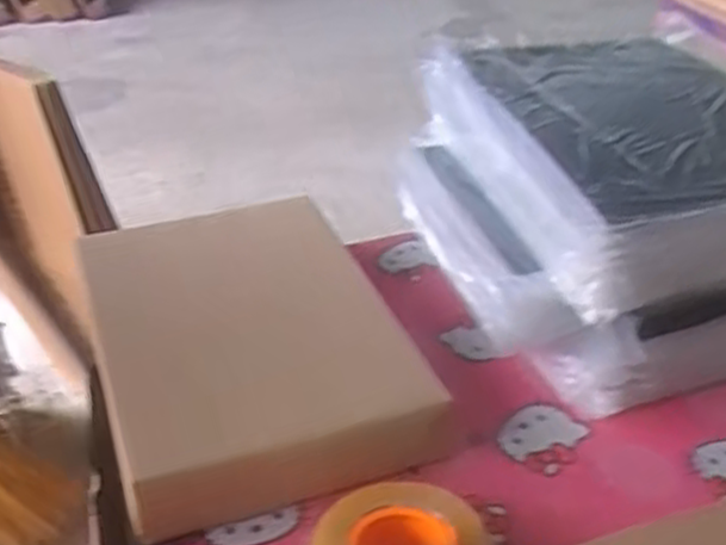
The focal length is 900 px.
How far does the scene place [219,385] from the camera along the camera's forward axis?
1.122m

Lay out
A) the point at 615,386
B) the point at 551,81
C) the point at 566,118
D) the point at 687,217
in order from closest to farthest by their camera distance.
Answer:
the point at 687,217, the point at 615,386, the point at 566,118, the point at 551,81

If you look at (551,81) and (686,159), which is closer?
(686,159)

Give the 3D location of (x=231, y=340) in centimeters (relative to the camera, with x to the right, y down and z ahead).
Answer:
(-15.9, 8.3, 110.0)

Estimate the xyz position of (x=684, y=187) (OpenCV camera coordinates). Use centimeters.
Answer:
(27.3, -7.1, 76.3)

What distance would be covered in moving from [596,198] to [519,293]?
4.33 inches

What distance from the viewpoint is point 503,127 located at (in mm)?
877

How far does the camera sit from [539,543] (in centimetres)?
68.8

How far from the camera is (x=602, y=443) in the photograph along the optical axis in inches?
30.43

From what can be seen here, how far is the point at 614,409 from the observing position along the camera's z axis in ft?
2.642

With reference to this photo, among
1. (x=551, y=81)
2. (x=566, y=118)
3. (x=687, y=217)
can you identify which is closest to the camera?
(x=687, y=217)

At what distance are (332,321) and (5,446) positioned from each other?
2.791ft

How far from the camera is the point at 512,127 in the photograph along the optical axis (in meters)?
0.866

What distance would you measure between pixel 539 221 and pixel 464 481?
0.229m

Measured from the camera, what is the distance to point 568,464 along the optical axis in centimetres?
75.7

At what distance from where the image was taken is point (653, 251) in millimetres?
716

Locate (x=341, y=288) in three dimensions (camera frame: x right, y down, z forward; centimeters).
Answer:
(-2.5, 1.9, 108.2)

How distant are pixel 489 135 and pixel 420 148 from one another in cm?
13.9

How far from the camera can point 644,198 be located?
2.448 feet

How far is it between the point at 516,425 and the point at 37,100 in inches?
40.52

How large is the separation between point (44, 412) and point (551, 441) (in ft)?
5.963
